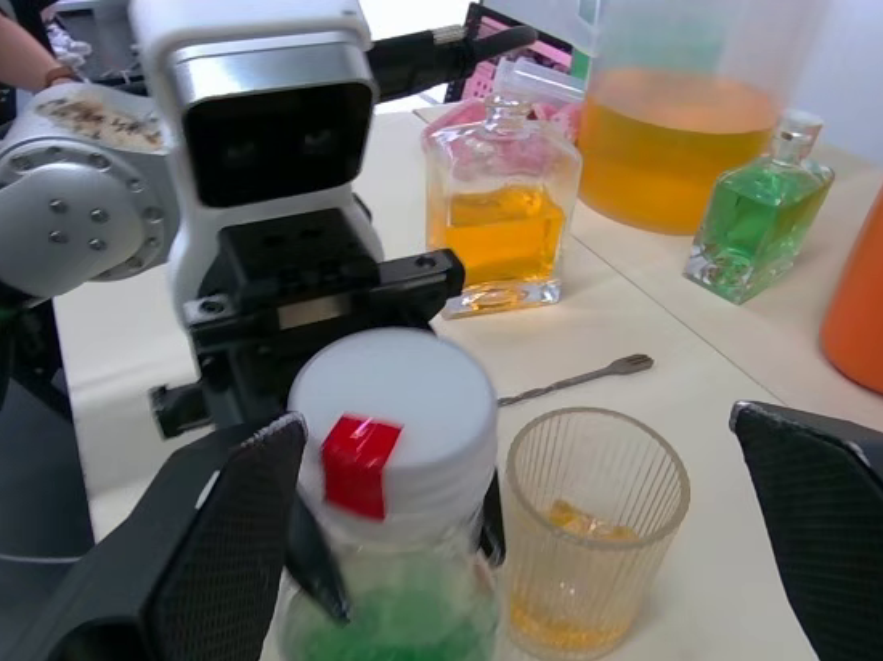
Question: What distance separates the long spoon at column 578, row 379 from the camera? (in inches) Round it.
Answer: 16 inches

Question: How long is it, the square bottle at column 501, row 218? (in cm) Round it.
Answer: 14 centimetres

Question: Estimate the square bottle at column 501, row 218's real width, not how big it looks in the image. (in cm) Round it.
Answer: 10 centimetres

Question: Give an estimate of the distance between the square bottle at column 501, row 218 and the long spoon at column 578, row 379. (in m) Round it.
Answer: 0.12 metres

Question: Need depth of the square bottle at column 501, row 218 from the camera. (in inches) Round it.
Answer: 16 inches

